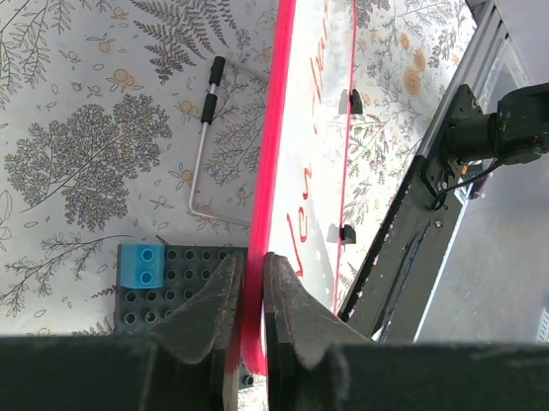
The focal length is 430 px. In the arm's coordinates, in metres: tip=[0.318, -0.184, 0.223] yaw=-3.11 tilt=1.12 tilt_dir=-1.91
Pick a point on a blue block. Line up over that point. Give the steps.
Blue block: pixel (140, 257)
Going straight down, the gripper lands at: (95, 263)
Gap right in the picture ≈ 0.025 m
Gap up in the picture ≈ 0.005 m
Picture right, in the arm's axes = (cos(yaw), sin(yaw)) = (cos(-3.11), sin(-3.11)) = (-1.000, -0.032)
Picture up, in the arm's axes = (-sin(yaw), cos(yaw)) = (0.032, -1.000)
Move = gap right * picture right + gap up * picture up = 0.025 * (-1.000, -0.032) + 0.005 * (0.032, -1.000) = (-0.025, -0.006) m
Target = tip + move = (0.318, -0.184) + (-0.025, -0.006) = (0.293, -0.190) m
Length of the move = sqrt((-0.025)^2 + (-0.006)^2) = 0.026 m
Lined up already (within 0.02 m)? 0.026 >= 0.02, so no
